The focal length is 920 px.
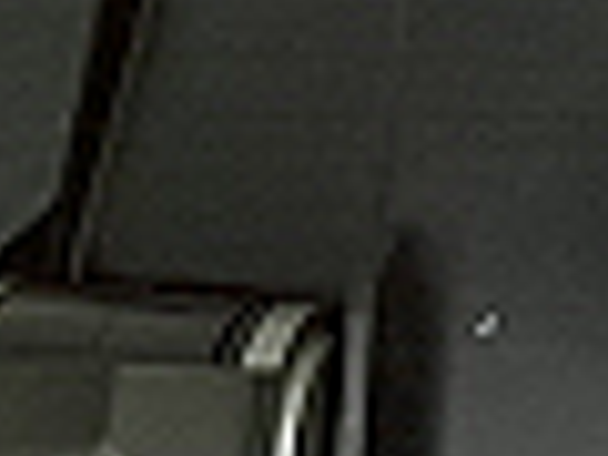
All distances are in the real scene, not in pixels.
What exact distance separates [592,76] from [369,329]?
0.161 meters

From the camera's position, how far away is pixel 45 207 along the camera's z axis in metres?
0.510

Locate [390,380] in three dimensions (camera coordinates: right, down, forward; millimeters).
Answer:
(38, 68, 413)

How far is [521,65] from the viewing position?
435 millimetres

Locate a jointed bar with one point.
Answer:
(167,339)

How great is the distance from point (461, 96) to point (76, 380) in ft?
0.809

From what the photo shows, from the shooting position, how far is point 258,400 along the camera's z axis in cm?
34.4

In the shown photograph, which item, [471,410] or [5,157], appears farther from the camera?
[5,157]

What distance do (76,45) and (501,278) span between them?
0.286 m

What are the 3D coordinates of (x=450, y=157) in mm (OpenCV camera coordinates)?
(69, -34, 432)

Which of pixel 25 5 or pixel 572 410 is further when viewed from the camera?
pixel 25 5

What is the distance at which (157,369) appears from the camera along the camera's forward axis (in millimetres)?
302

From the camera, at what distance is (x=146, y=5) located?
22.50 inches

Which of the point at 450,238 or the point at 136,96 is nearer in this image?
the point at 450,238

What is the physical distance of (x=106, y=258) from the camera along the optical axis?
52.2 cm

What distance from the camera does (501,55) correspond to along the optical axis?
43.8 centimetres

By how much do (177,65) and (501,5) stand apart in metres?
0.205

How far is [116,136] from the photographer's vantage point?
0.546m
